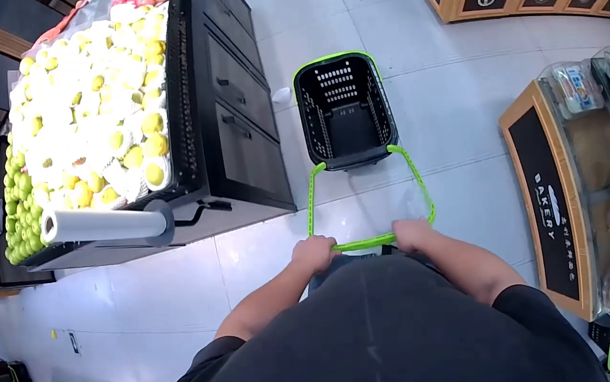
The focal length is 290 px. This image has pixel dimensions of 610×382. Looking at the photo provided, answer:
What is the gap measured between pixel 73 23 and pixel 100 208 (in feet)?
3.005

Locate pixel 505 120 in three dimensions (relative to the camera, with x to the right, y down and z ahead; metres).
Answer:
(1.043, -0.391, 1.233)

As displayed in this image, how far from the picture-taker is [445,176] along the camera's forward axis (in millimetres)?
1205

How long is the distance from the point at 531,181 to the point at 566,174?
12.75 inches

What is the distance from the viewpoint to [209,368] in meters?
0.232

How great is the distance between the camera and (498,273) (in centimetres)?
35.3

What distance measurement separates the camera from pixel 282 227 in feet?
5.327

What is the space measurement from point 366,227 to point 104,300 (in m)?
2.301

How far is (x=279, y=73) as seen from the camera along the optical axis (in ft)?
5.664

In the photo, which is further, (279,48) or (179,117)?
(279,48)

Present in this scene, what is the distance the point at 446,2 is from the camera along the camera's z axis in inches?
51.14

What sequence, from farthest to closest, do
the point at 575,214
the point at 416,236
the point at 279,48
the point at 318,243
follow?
the point at 279,48 > the point at 575,214 > the point at 318,243 > the point at 416,236

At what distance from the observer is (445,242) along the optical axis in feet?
1.659

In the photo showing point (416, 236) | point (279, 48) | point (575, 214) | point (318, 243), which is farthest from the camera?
point (279, 48)

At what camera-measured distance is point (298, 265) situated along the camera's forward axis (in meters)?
0.575

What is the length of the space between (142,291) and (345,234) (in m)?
1.564

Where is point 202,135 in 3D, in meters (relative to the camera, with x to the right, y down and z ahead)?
(-0.308, -0.168, 0.831)

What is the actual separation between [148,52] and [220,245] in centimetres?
124.1

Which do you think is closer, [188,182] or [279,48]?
[188,182]

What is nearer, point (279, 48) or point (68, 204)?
point (68, 204)

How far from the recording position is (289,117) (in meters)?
1.639

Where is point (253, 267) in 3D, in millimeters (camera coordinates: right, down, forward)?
(-295, 432, 1608)

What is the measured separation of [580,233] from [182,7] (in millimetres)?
1740
